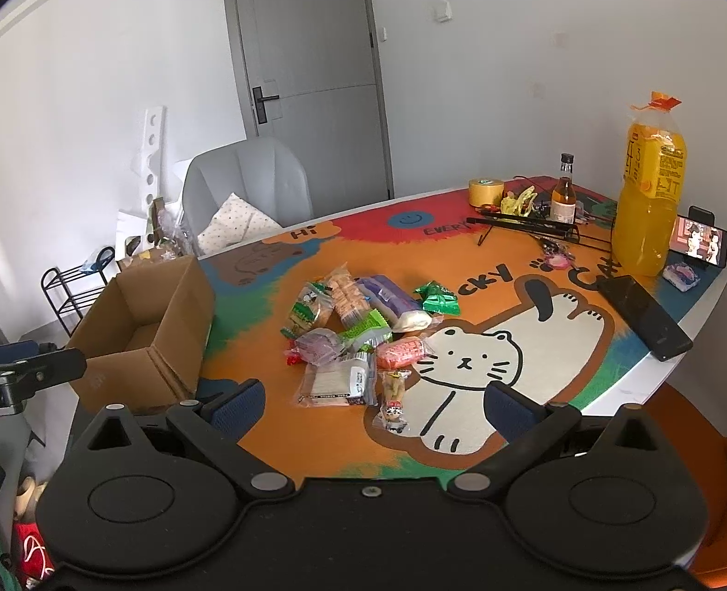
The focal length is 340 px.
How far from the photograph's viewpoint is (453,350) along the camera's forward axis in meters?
0.376

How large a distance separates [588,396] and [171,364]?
1.399ft

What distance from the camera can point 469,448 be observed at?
0.272 meters

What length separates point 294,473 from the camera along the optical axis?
0.274 m

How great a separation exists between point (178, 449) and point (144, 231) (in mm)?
1993

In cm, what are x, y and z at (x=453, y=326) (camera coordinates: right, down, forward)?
(10.8, 3.7, 40.9)

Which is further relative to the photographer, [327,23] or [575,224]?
[327,23]

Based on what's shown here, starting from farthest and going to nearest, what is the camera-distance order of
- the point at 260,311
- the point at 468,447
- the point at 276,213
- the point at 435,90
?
1. the point at 435,90
2. the point at 276,213
3. the point at 260,311
4. the point at 468,447

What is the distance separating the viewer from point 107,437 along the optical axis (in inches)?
2.56

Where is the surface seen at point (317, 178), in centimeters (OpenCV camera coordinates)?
(-29.4, -74.8, 212.0)

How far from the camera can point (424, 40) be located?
1300 millimetres

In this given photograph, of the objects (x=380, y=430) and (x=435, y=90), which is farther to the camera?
(x=435, y=90)

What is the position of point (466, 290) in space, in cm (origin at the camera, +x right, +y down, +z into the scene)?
(14.2, -0.8, 46.6)

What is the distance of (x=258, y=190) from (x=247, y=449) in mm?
1110

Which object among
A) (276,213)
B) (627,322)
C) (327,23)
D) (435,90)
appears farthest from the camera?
(327,23)

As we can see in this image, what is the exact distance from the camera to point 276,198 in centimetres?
123.7

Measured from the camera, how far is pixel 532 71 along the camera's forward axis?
2.726 feet

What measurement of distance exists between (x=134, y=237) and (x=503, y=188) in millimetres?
1929

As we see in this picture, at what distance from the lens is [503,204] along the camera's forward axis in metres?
0.636

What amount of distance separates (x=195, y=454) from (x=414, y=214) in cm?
69.7

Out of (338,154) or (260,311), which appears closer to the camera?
(260,311)

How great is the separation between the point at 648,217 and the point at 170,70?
2.217 m

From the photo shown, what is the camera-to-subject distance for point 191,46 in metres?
1.419
